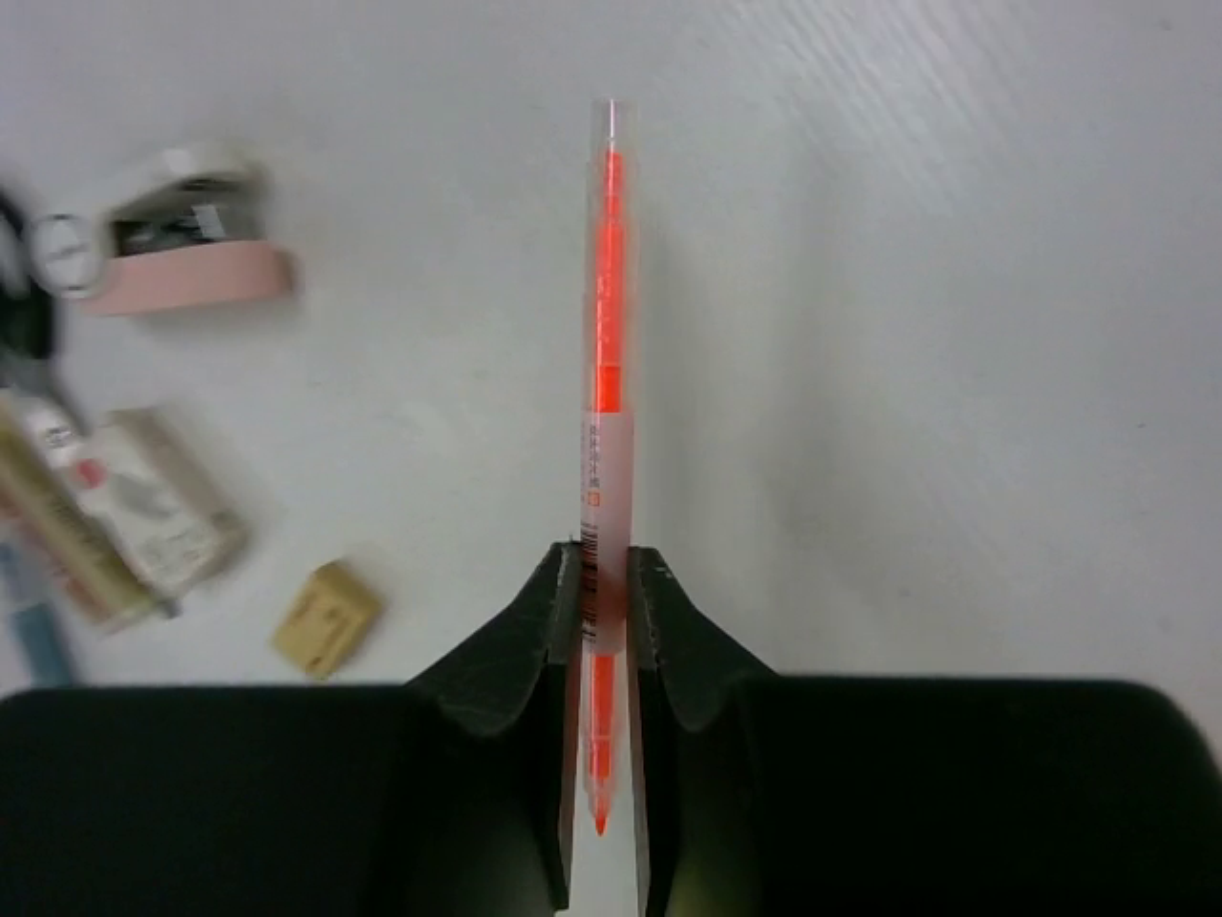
Question: is the beige eraser over 0.01 m wide
Write 1 for yes and 0 for no.
Answer: 1

Question: hmm, the beige eraser or the orange pen, which one is actually larger
Reply in plain English.
Answer: The orange pen is bigger.

Question: Estimate the real-world distance between the orange pen at (608, 297) and the beige eraser at (333, 612). Reply in plain English.
Answer: Just about 0.149 m.

